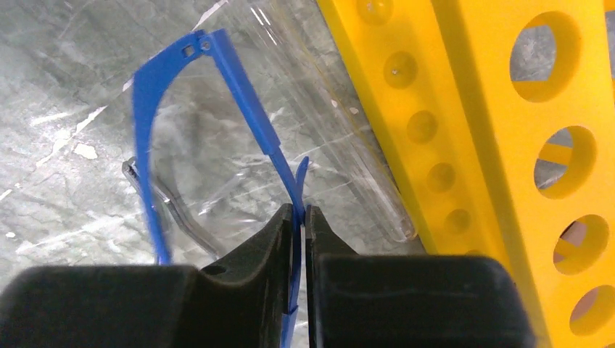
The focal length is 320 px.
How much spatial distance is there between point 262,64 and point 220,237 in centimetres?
9.2

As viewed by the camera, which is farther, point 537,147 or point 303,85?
point 303,85

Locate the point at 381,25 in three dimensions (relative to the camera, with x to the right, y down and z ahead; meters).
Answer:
(0.031, -0.067, 0.143)

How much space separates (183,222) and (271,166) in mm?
54

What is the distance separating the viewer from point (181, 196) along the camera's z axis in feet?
0.52

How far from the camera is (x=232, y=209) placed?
167 mm

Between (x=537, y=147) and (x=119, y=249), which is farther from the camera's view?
(x=119, y=249)

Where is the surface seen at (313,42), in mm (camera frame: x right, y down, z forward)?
(0, -63, 153)

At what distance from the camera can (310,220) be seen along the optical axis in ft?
0.38

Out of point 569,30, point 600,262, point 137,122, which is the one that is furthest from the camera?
point 137,122

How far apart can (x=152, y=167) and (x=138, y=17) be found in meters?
0.07

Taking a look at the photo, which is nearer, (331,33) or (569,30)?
(569,30)

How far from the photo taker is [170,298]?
0.03m

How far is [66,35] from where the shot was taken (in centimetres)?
13.0

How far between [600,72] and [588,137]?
0.060 feet

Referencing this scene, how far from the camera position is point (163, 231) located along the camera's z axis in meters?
0.16

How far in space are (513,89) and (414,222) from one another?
0.12 m

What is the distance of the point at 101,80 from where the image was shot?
0.451ft

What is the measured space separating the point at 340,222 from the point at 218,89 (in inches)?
3.83

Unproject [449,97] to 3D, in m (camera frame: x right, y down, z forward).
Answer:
(0.069, -0.038, 0.160)

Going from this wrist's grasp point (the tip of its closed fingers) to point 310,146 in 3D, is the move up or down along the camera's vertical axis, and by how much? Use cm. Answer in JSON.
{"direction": "up", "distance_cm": 3.3}

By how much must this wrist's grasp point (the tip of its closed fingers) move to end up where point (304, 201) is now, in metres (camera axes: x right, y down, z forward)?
(0.001, -0.003, 0.025)

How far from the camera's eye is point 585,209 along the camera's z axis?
0.317ft

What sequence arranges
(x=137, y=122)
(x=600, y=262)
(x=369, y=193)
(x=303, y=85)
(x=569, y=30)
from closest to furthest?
(x=569, y=30)
(x=600, y=262)
(x=137, y=122)
(x=303, y=85)
(x=369, y=193)

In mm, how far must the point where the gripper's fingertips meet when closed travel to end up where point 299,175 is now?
26

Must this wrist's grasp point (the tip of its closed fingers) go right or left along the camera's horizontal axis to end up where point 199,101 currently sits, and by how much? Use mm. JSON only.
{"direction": "left", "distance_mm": 48}

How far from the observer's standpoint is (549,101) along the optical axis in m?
0.08
